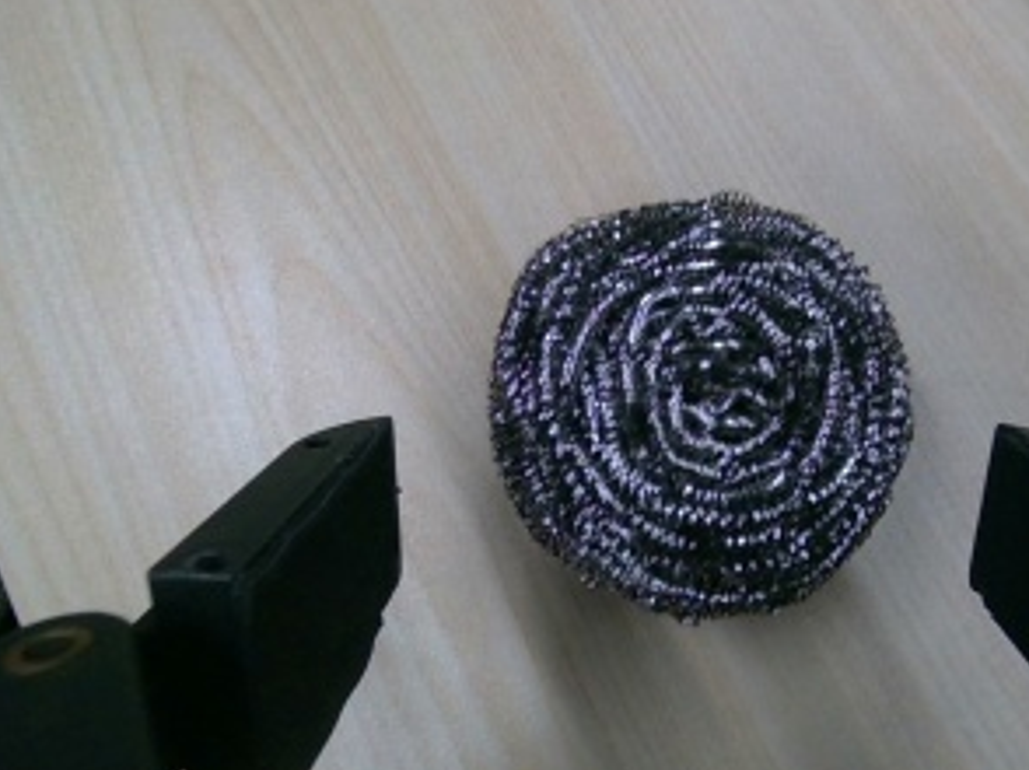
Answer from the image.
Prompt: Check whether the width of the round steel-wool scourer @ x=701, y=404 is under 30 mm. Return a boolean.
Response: false

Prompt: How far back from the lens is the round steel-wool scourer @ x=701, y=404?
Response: about 3.9 in

